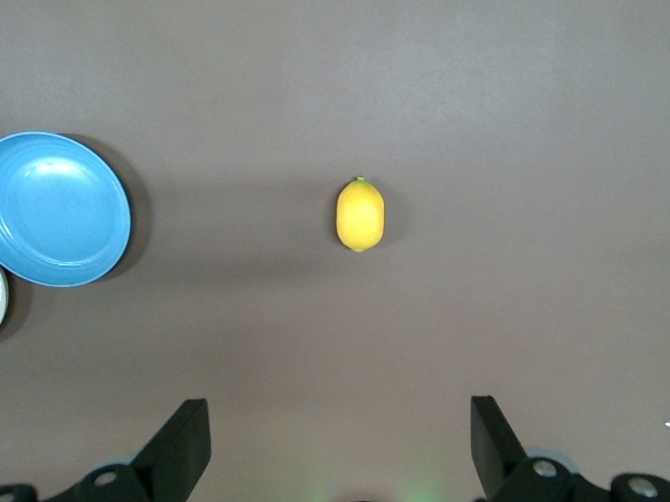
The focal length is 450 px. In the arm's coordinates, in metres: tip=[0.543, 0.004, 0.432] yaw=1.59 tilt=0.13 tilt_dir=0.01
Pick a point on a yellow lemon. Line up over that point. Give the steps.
Yellow lemon: pixel (361, 200)
Spot straight below the gripper: (358, 216)
Gap right in the image ≈ 0.003 m
Gap up in the image ≈ 0.019 m
Image right, in the arm's axes = (cos(yaw), sin(yaw)) = (cos(1.59), sin(1.59)) = (-0.019, 1.000)
Image up, in the arm's axes = (-sin(yaw), cos(yaw)) = (-1.000, -0.019)
Move = gap right × image right + gap up × image up = 0.003 × (-0.019, 1.000) + 0.019 × (-1.000, -0.019) = (-0.019, 0.003) m
New position = tip + move = (0.543, 0.004) + (-0.019, 0.003) = (0.524, 0.007) m
Distance to move = √((-0.019)² + 0.003²) = 0.019 m
Lined up before moving (within 0.02 m)? 0.019 < 0.02, so yes
